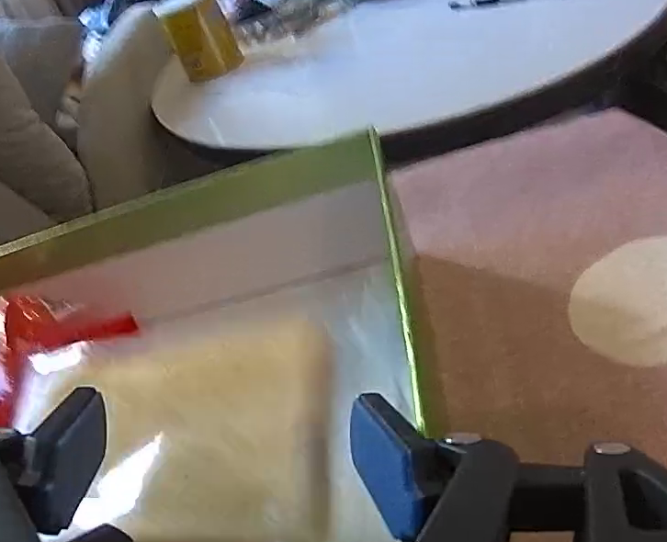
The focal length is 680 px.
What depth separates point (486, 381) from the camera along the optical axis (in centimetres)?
24.5

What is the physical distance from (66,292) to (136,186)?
1.641 ft

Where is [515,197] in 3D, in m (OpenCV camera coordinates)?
(0.087, -0.034, 0.315)

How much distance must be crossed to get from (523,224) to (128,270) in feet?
0.61

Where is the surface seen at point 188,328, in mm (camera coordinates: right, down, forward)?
(-69, 28, 323)

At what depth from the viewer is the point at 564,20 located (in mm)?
670

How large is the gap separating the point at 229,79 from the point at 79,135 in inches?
8.57

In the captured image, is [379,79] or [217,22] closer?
[379,79]

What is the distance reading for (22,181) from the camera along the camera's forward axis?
0.63 m

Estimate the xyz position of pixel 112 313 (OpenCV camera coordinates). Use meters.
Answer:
(-0.104, 0.021, 0.313)

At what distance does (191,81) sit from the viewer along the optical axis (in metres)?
0.90

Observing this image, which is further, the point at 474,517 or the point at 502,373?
the point at 502,373

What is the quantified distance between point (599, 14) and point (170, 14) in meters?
0.54

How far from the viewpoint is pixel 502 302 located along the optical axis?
0.891 ft

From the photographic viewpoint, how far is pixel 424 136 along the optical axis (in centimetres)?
61.5

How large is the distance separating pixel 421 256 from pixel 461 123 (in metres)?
0.33

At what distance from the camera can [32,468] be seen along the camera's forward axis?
93 millimetres

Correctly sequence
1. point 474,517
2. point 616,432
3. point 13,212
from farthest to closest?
point 13,212, point 616,432, point 474,517

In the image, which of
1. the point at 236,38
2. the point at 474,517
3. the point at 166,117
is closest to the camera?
the point at 474,517

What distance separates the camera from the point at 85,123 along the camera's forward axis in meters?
0.76

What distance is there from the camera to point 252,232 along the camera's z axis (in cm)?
30.6

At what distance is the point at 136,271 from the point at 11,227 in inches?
14.11

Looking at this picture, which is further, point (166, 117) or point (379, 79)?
point (166, 117)
